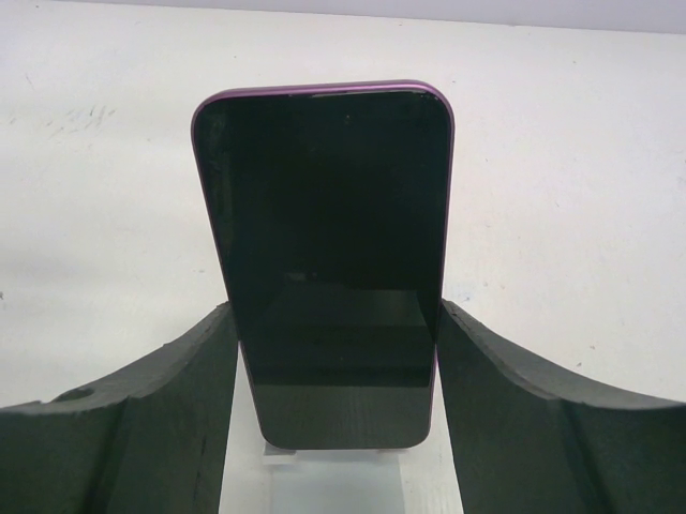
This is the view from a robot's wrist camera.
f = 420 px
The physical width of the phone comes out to 0.071 meters.
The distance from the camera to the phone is 0.119 meters.
